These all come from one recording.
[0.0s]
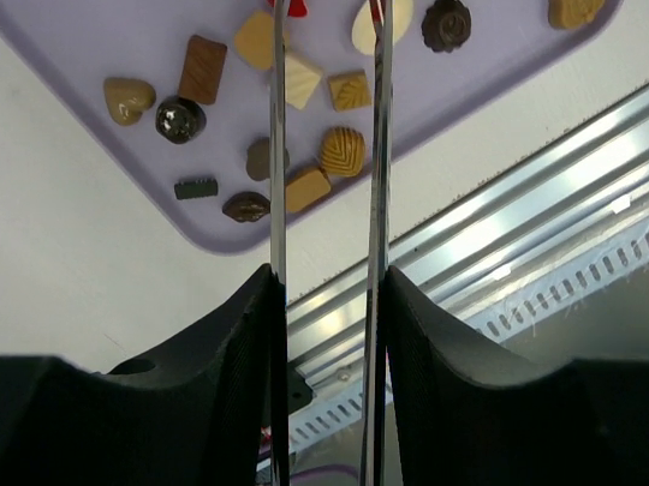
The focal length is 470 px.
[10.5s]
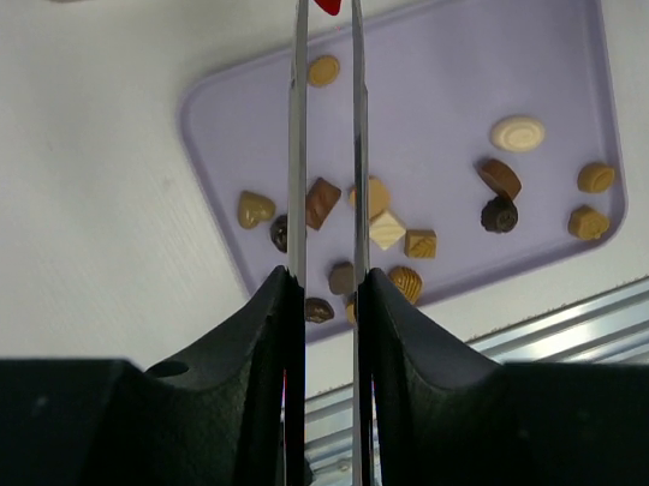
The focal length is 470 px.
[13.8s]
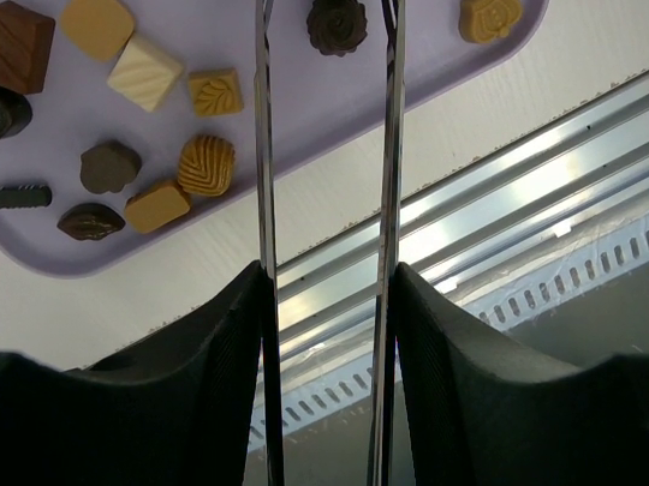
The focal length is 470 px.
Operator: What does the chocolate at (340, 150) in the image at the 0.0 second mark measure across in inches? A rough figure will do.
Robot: 1 inch
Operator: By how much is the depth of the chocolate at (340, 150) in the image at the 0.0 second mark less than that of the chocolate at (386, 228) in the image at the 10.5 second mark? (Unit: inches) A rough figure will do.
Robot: 3 inches
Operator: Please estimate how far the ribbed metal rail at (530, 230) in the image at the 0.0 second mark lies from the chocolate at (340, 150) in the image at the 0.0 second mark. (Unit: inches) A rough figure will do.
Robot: 6 inches
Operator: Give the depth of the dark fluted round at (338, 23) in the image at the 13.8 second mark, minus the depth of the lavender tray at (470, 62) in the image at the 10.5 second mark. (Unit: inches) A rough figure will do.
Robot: -5 inches
